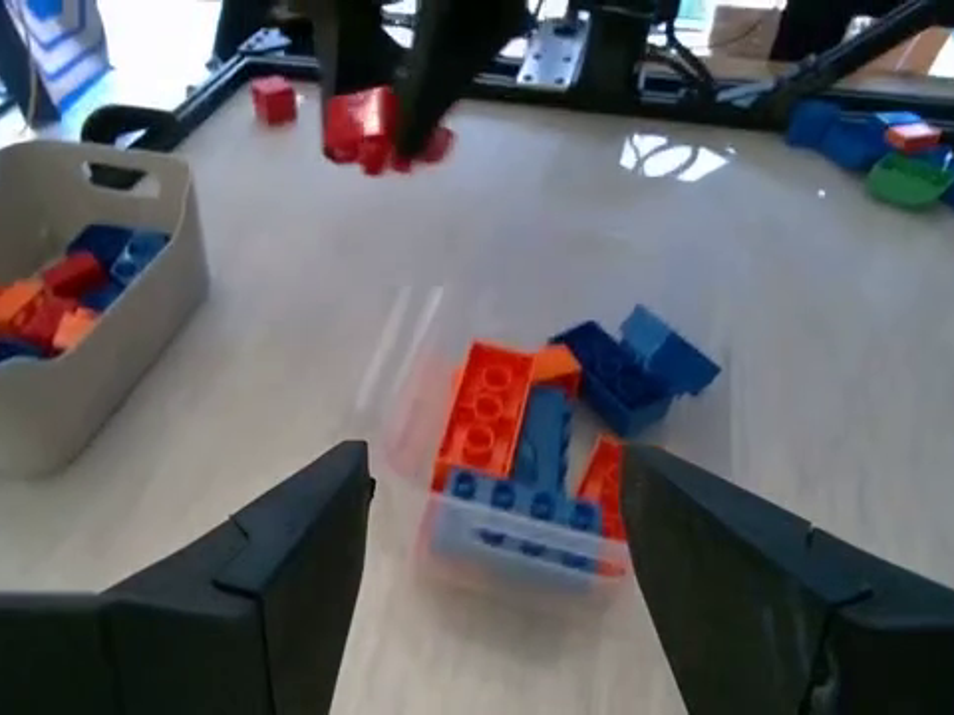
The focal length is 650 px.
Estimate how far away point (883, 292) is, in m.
0.415
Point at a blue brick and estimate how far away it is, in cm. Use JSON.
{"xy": [674, 360], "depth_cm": 31.2}
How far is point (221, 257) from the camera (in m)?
0.457
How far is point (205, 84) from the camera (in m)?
0.624
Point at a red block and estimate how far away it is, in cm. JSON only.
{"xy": [78, 277], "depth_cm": 39.0}
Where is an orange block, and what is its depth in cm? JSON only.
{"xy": [487, 400], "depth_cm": 29.0}
